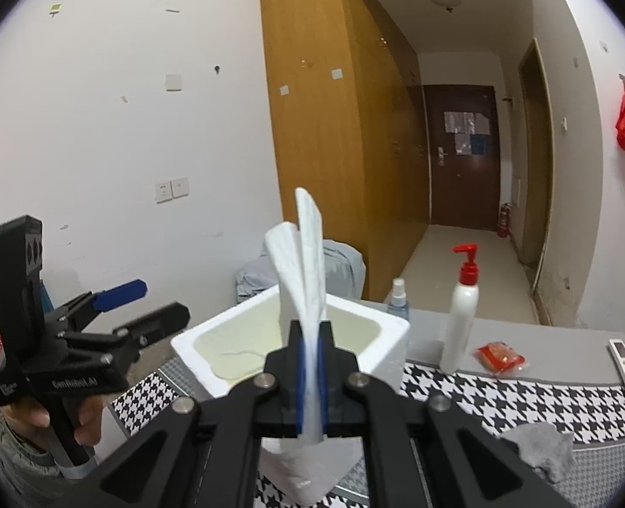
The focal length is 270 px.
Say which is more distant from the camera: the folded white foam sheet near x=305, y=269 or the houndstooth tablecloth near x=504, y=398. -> houndstooth tablecloth
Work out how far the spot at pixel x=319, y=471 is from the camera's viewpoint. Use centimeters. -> 16.6
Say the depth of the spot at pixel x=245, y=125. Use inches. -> 53.6
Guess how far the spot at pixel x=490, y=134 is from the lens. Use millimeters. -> 2693
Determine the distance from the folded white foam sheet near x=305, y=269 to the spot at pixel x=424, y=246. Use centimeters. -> 302.3
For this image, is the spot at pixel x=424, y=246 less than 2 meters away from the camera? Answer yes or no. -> no
